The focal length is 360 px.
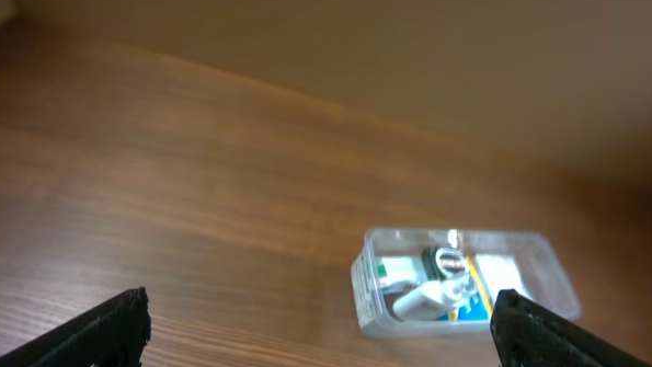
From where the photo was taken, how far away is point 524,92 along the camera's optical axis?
72.1 cm

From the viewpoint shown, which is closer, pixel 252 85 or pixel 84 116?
pixel 84 116

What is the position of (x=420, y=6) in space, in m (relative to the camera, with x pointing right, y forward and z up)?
(0.161, 0.607, 0.305)

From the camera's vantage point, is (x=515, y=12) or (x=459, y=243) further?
(x=515, y=12)

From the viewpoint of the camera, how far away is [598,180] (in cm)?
88.9

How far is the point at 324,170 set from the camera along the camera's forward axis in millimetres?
661

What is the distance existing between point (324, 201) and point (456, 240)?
0.22 metres

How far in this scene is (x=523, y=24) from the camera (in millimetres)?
613

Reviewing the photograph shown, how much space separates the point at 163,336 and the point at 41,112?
426 millimetres

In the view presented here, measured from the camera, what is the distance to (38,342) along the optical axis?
6.5 centimetres

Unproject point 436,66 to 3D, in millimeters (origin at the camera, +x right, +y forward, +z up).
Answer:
(216, 693, 229)

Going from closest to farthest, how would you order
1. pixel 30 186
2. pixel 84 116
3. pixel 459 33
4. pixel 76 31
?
pixel 30 186, pixel 84 116, pixel 459 33, pixel 76 31

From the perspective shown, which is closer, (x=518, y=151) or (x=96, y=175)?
(x=96, y=175)

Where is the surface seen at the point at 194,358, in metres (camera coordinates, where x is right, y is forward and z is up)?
(-0.158, 0.423, -0.210)

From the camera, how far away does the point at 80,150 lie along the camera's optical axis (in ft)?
1.79

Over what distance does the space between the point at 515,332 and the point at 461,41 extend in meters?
0.67

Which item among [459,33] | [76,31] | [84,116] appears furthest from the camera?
[76,31]

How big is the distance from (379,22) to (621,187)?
0.77 m

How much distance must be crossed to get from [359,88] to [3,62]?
0.65 meters

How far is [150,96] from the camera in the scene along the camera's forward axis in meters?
0.65

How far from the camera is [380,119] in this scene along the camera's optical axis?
0.79 meters

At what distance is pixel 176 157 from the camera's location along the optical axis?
0.59 meters

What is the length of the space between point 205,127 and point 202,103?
0.210 ft
